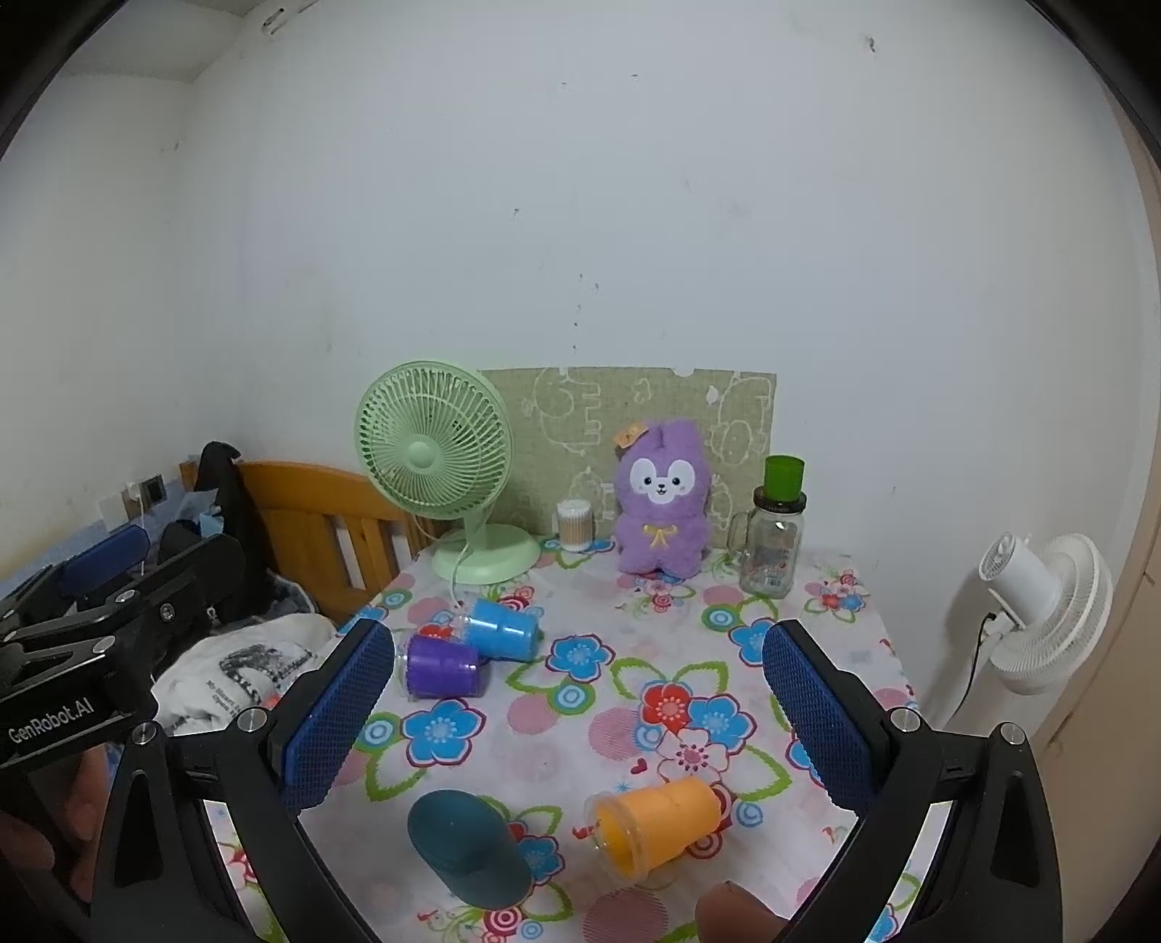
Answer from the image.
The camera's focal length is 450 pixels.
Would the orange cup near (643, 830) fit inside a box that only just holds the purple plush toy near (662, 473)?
yes
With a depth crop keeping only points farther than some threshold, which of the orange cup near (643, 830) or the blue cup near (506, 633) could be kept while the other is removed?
the blue cup
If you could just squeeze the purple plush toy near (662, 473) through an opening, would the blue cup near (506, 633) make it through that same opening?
yes
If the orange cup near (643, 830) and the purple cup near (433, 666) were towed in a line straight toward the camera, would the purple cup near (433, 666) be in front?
no
